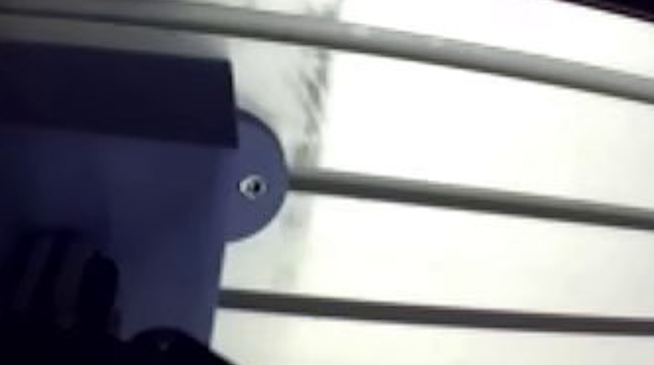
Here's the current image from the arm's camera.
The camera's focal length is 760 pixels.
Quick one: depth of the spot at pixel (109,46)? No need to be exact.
22 cm
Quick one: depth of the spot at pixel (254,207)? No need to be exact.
24 cm
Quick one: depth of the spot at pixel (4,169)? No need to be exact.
16 cm
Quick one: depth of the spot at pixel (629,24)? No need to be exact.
24 cm
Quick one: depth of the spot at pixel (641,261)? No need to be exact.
29 cm
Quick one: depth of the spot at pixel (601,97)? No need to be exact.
25 cm
